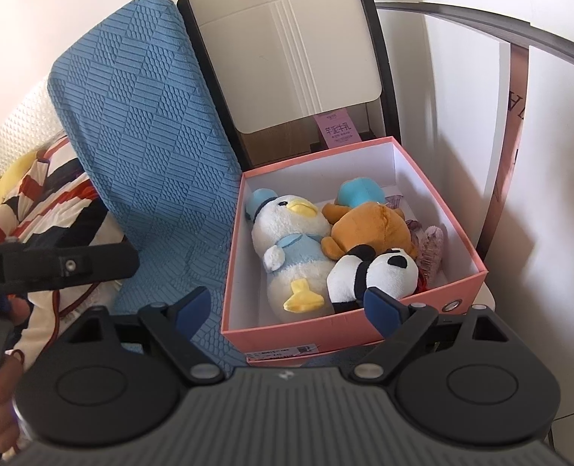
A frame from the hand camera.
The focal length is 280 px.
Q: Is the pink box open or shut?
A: The pink box is open.
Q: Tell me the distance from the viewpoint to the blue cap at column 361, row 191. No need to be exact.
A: 42 centimeters or so.
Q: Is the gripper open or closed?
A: The gripper is open.
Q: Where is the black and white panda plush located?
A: Inside the pink box
